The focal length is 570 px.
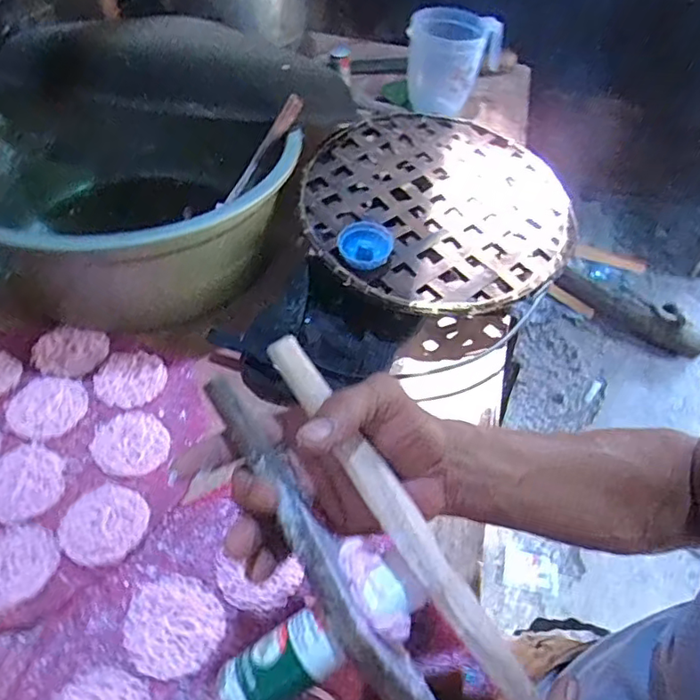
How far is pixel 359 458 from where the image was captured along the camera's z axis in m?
0.30

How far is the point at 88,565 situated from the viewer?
495mm

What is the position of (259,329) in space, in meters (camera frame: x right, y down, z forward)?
(-0.102, -0.024, 0.649)

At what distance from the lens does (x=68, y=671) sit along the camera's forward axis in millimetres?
442

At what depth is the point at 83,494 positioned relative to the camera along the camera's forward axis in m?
0.54

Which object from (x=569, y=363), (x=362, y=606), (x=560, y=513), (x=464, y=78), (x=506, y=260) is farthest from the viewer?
(x=569, y=363)

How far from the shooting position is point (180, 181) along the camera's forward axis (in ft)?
2.71

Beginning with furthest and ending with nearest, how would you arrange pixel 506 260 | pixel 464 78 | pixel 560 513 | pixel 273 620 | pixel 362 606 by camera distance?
pixel 464 78 → pixel 506 260 → pixel 273 620 → pixel 560 513 → pixel 362 606

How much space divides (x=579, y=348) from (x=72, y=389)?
1.45 m

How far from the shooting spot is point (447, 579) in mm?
287

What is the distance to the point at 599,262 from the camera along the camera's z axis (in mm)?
1881

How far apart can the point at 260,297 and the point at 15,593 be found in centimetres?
38.5

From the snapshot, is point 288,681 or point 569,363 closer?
point 288,681

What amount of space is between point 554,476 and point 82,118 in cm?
70.4

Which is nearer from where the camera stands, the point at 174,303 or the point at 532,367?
the point at 174,303

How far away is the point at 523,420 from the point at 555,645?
3.532 ft

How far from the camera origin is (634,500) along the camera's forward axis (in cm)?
37.9

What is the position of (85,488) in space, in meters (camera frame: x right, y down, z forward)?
(-0.251, 0.131, 0.543)

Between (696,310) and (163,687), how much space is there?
1661mm

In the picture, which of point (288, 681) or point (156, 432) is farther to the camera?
point (156, 432)

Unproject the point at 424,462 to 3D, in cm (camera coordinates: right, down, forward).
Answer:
(4.3, 6.4, 32.8)

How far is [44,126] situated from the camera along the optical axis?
73.9cm

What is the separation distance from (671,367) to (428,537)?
61.68 inches
